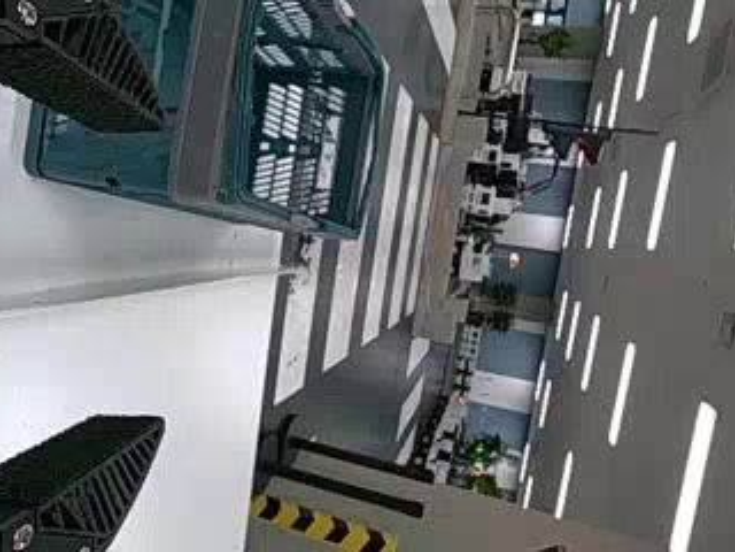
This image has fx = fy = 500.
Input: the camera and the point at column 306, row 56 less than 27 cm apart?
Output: Nope.
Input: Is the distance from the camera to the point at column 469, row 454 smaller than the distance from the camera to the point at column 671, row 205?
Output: Nope.
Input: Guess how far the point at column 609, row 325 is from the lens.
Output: Approximately 743 cm.
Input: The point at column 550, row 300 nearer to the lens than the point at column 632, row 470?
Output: Nope.
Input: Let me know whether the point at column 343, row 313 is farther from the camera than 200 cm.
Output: Yep.
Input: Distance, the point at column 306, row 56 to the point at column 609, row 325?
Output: Approximately 784 cm.
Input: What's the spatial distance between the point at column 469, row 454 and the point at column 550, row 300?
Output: Approximately 557 cm.
